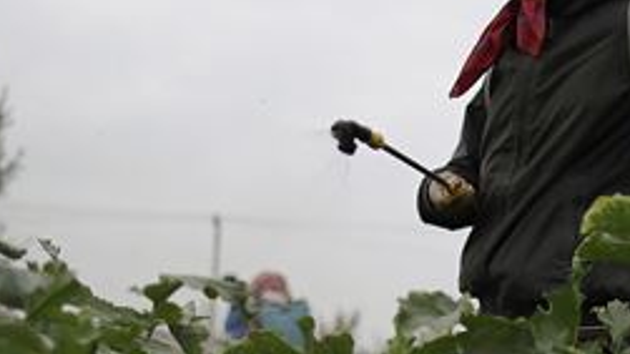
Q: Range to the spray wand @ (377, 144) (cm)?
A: 249.2 centimetres.
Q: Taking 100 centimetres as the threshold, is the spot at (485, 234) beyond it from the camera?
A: Yep.
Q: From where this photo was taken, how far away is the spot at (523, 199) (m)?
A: 2.587 metres.
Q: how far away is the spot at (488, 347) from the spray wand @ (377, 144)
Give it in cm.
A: 112.7 centimetres.
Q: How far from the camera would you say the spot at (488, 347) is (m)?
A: 1.414 metres.
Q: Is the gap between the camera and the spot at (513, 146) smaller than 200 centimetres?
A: Nope.
